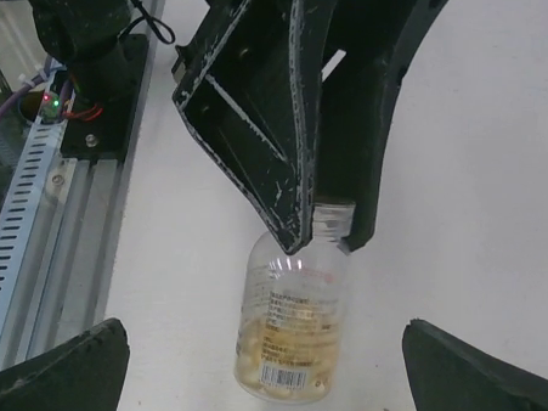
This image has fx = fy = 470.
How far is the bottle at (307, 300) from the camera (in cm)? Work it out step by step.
True span ≈ 4.6 cm
Opposite edges: (244, 293), (343, 305)
Span in pixels = √((343 − 244)² + (305 − 293)²) = 100 px
Depth = focal length × true span / span in pixels = 470 × 4.6 / 100 = 21.6 cm
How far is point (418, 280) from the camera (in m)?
0.412
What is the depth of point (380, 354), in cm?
38.1
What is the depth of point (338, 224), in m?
0.202
